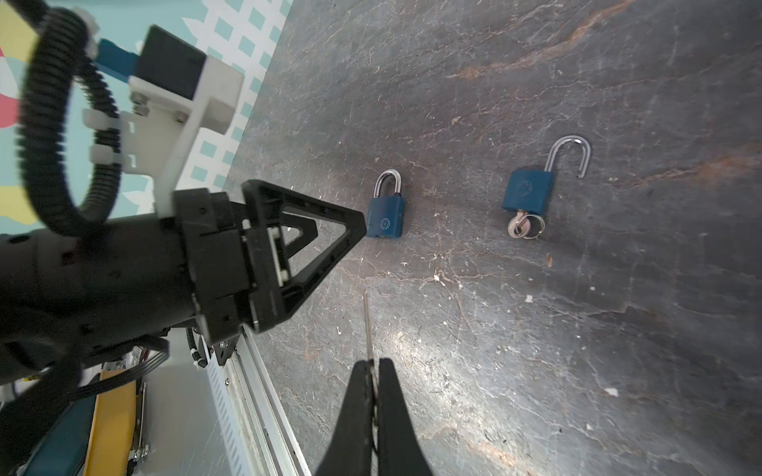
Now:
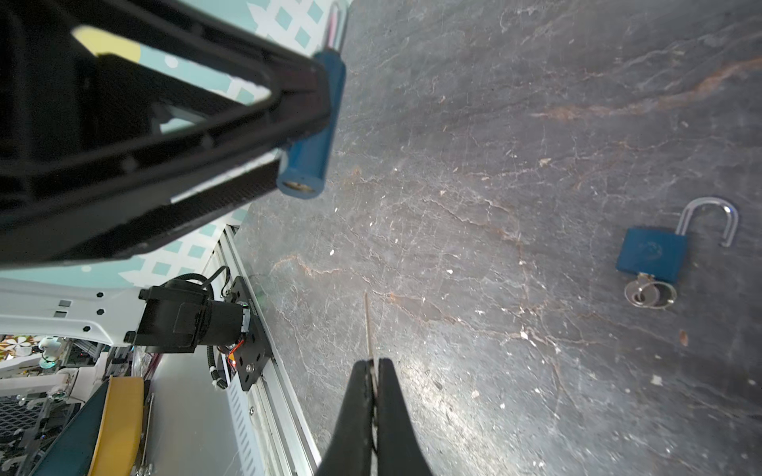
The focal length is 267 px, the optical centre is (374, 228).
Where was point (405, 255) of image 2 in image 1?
hidden
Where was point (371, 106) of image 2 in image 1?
[319, 83]
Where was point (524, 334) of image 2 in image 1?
[436, 277]
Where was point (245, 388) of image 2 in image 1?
[221, 363]
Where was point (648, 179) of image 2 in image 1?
[531, 125]
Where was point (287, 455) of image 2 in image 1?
[258, 416]
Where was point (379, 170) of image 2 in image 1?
[326, 145]
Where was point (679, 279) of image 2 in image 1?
[547, 211]
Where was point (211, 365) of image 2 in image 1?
[192, 348]
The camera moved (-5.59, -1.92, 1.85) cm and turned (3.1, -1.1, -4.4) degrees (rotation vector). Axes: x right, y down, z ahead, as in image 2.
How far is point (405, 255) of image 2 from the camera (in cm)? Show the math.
Match in image 1: hidden, so can't triangulate
Estimated depth ≈ 27.7 cm
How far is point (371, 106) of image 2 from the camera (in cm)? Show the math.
Match in image 1: (319, 83)
Lens distortion: small, but non-square pixels can throw off triangulation
Estimated depth ≈ 40.1 cm
